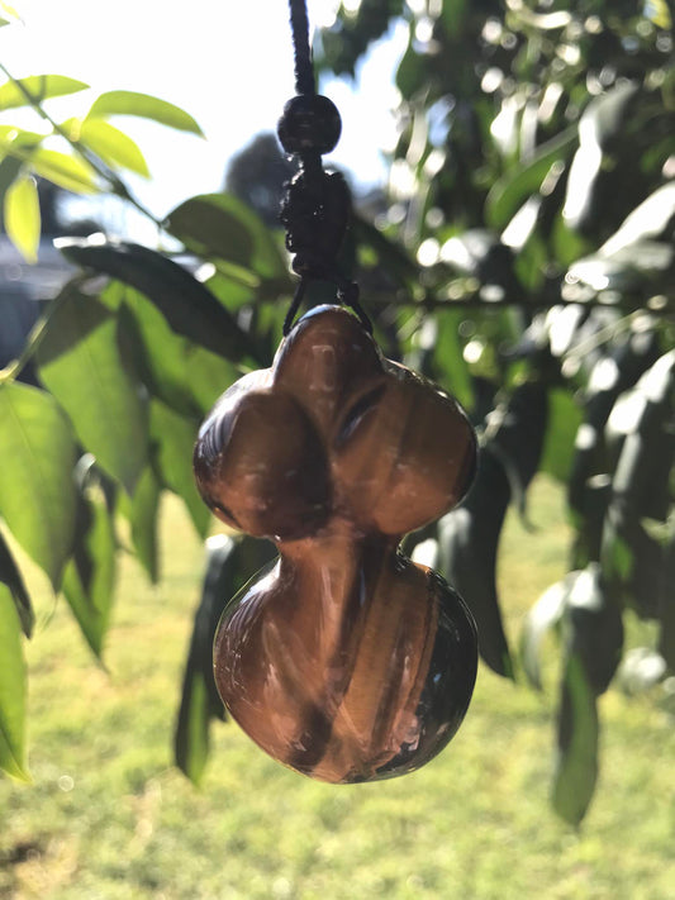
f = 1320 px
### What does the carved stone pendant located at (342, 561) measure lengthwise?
47 mm

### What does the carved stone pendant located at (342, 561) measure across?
26 mm

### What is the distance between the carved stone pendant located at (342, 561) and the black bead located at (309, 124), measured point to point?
46 mm

